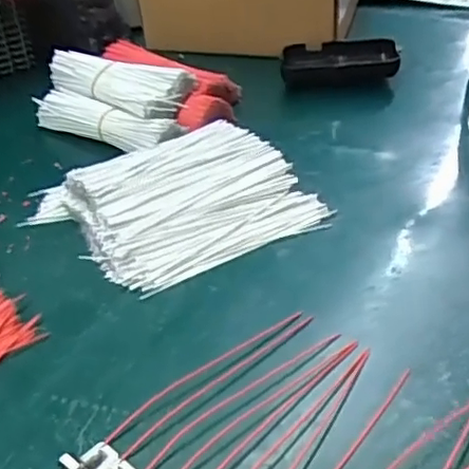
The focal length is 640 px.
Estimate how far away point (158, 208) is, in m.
0.463
